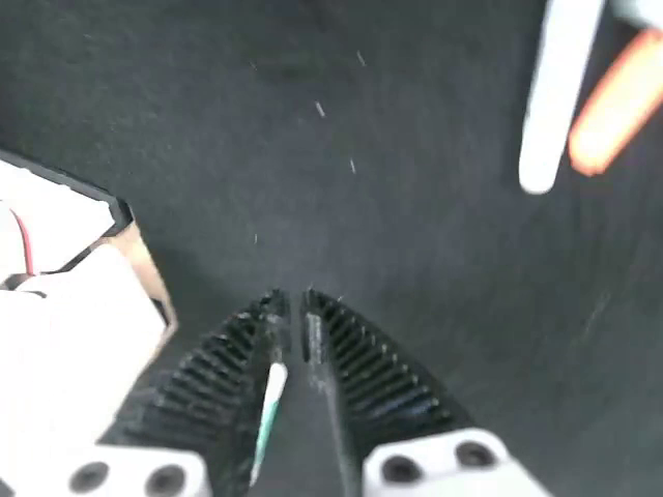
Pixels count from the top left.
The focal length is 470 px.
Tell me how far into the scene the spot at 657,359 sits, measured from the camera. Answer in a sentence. The estimated depth of the spot at 657,359 from the camera is 0.206m.
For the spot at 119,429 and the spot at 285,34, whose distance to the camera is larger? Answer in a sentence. From the camera's viewpoint, the farther of the spot at 119,429 and the spot at 285,34 is the spot at 285,34.
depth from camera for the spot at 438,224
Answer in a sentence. Relative to the camera, the spot at 438,224 sits at a depth of 0.183m.
